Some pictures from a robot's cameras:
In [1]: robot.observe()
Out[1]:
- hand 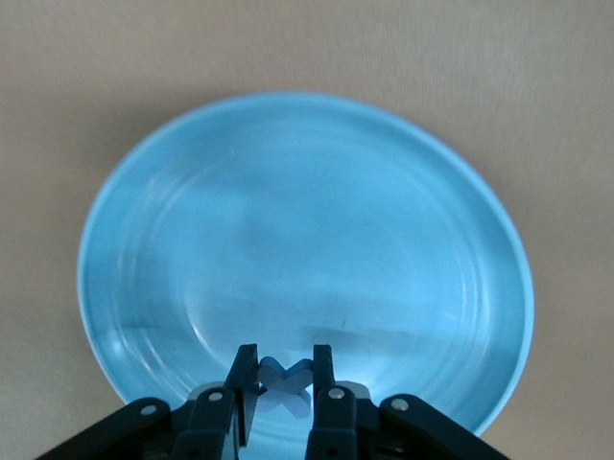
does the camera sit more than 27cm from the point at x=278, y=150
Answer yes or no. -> no
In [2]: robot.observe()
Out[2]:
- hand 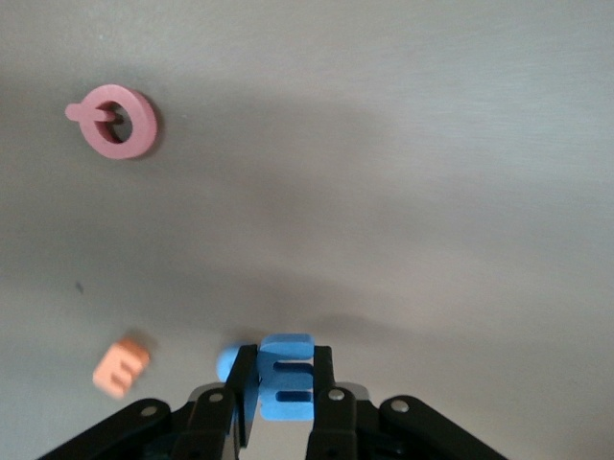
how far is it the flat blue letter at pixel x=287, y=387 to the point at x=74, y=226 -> 13.8cm
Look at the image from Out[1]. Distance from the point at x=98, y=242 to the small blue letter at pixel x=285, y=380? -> 10.1cm
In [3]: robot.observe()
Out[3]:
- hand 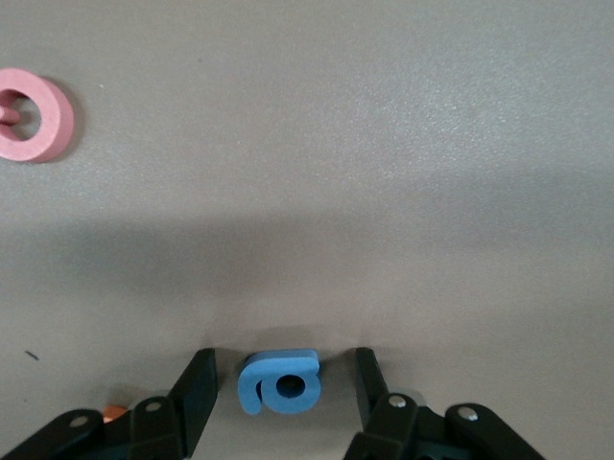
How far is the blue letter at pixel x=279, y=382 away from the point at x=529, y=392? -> 10.5cm
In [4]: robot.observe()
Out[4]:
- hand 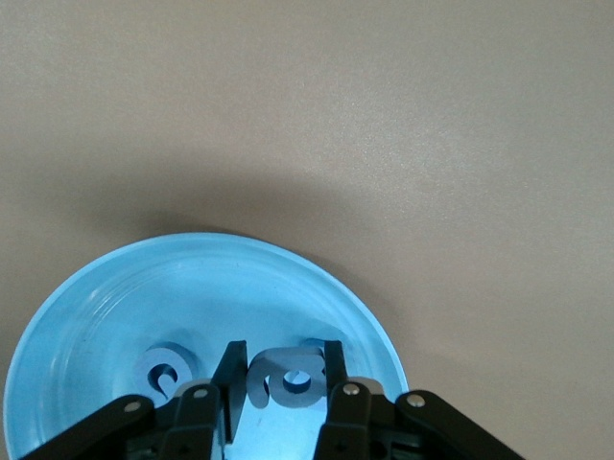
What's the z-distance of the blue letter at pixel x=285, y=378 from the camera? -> 15.1cm
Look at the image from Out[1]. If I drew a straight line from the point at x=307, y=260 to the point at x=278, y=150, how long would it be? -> 5.2cm
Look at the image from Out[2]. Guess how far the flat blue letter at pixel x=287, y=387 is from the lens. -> 15.1cm
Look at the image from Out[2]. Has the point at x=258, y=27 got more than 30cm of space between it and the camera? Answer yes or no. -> no
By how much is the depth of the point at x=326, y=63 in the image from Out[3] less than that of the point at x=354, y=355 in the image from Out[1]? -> 4.6cm
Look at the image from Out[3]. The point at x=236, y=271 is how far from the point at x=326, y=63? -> 8.7cm
